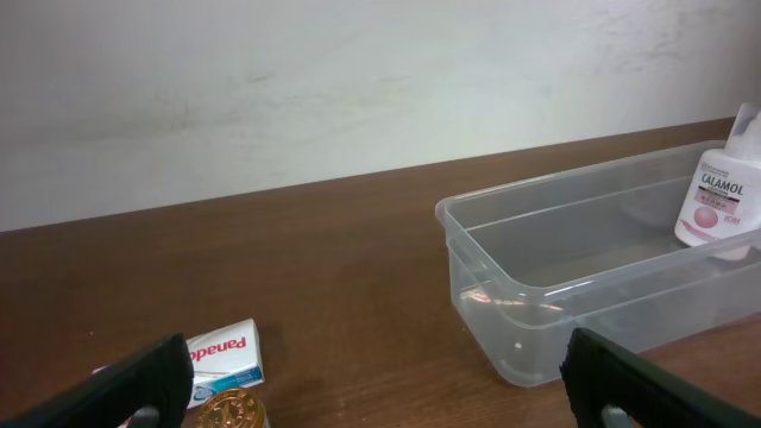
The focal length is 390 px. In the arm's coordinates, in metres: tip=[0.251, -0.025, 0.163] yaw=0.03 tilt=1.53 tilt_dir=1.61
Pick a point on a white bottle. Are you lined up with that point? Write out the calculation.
White bottle: at (719, 214)
Spot straight below the gripper: below the image
Error right in the image ≈ 0.315 m
Error up in the image ≈ 0.255 m
Image right, in the arm's axes = (cos(yaw), sin(yaw)) = (cos(0.03), sin(0.03)) = (1.000, 0.030)
Image up, in the arm's axes = (-sin(yaw), cos(yaw)) = (-0.030, 1.000)
Move = error right × image right + error up × image up = 0.315 × (1.000, 0.030) + 0.255 × (-0.030, 1.000) = (0.307, 0.264) m
Goal = tip + move = (0.251, -0.025) + (0.307, 0.264) = (0.558, 0.239) m
Length of the move = √(0.307² + 0.264²) = 0.405 m
Lined up (within 0.02 m)? 0.405 ≥ 0.02, so no
